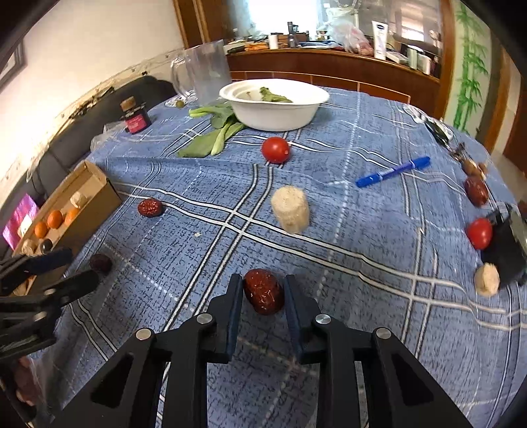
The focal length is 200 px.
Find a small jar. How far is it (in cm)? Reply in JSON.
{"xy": [135, 119], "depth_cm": 34.9}
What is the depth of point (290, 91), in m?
0.269
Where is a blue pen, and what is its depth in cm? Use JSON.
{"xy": [392, 171], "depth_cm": 17.7}
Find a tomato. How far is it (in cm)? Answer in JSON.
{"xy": [276, 150], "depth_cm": 19.7}
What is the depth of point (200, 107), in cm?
35.3
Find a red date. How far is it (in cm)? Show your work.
Position in the image: (263, 291)
Edge pixels: (247, 299), (279, 283)
Apparent span = √((279 − 247)² + (299 − 283)²) = 36 px
True span ≈ 2.1 cm
Distance = focal length × true span ÷ apparent span = 200 × 2.1 ÷ 36 = 11.7 cm
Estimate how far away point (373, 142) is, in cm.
21.8
